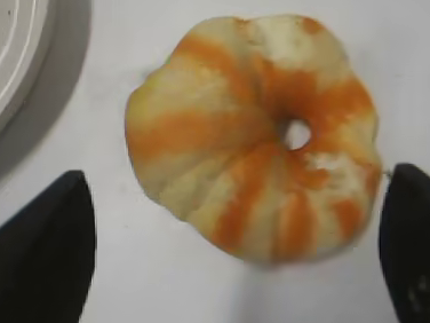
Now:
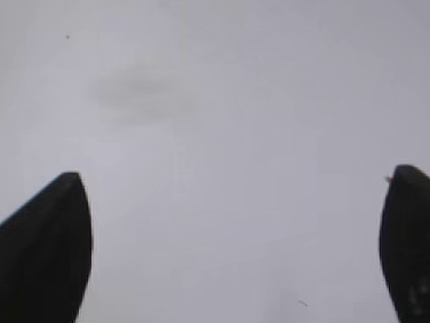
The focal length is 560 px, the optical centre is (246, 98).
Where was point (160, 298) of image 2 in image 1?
out of view
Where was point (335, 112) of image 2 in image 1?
out of view
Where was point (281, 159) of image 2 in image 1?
out of view
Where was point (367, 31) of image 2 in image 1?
out of view
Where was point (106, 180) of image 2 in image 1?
out of view
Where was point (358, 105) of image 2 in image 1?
out of view
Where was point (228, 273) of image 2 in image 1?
out of view
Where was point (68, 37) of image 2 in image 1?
out of view
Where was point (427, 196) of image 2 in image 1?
on the gripper
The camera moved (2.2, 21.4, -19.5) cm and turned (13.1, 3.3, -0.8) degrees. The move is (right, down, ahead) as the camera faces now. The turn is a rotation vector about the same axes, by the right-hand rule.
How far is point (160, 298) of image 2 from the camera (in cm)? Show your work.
Match in image 1: out of view, so can't triangulate
Depth by eye ≈ 26.9 cm
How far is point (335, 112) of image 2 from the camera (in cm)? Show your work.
Match in image 1: out of view, so can't triangulate
Depth by eye ≈ 29.2 cm
